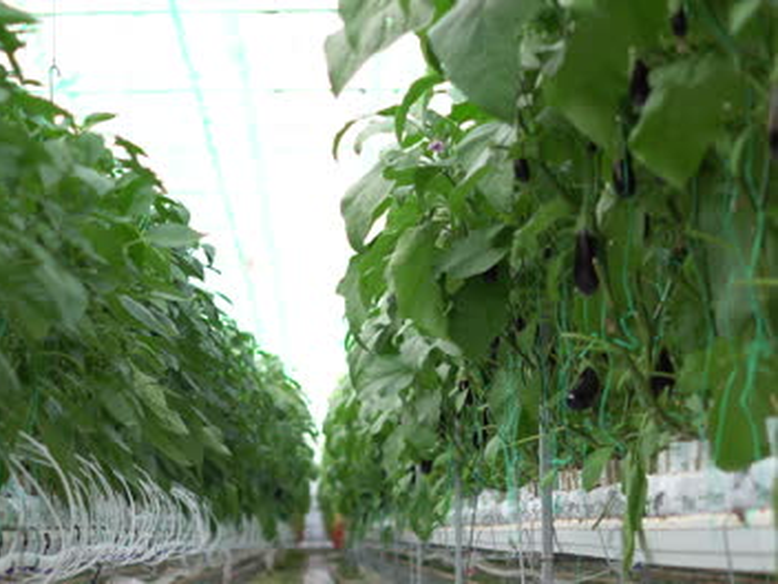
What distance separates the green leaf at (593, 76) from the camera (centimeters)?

approximately 345.3 centimeters

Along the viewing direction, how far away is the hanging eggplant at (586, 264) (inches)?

approximately 148.2 inches

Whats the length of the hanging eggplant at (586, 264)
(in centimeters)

approximately 13.4 centimeters

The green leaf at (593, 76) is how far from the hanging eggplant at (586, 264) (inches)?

approximately 18.7 inches

